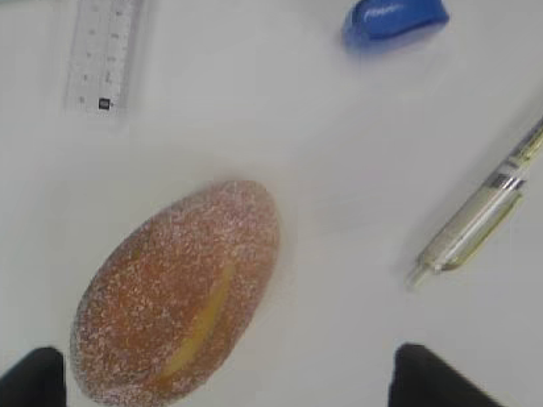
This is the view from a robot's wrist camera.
the bread at pixel column 174, row 297 width, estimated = 2.3 inches
the bread at pixel column 174, row 297 tip-to-tip length = 4.3 inches
measured depth of the bread at pixel column 174, row 297 = 9.4 inches
